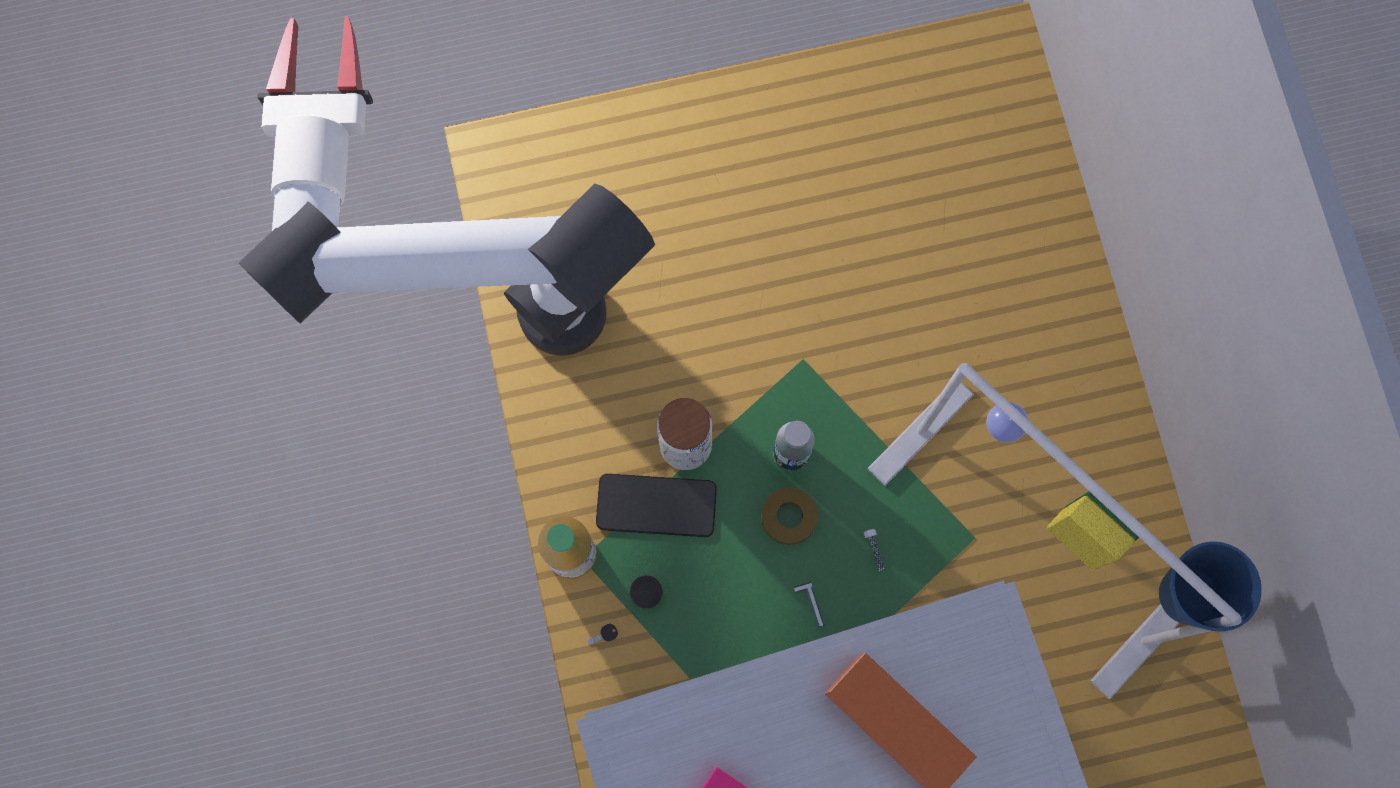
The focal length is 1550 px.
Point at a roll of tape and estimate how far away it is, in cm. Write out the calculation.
Pixel: (797, 501)
Edge pixels: (789, 487), (789, 544)
Size in the image = 544 - 487 = 57 px
Physical size ≈ 6.9 cm
Depth = focal length × physical size / size in the image = 1550 × 6.9 / 57 = 187.6 cm
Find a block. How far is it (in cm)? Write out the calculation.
Pixel: (900, 724)
Edge pixels: (844, 673), (957, 778)
Size in the image = √((957 - 844)² + (778 - 673)²) = 154 px
Physical size ≈ 11.8 cm
Depth = focal length × physical size / size in the image = 1550 × 11.8 / 154 = 118.8 cm
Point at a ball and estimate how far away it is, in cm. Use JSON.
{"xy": [646, 592], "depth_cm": 182.7}
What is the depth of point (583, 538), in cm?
176.2
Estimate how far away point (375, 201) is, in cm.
295.8
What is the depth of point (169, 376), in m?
2.88
